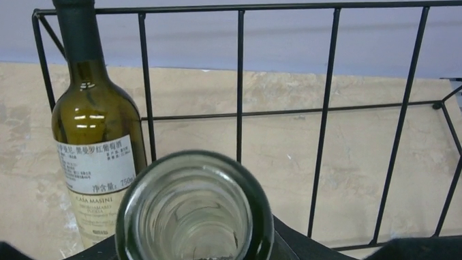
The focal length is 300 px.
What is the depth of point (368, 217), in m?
0.39
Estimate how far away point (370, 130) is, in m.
0.44
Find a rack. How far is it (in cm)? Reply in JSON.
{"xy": [422, 4], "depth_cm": 26.0}
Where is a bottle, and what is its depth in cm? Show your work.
Location: (97, 133)
Endpoints: (52, 119), (131, 99)
Apparent span = sqrt((131 - 52)^2 + (119 - 99)^2) = 81 px
Real span ≈ 6.5 cm
Distance = focal length * real span / apparent span = 300 * 6.5 / 81 = 24.1 cm
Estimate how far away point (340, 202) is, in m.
0.40
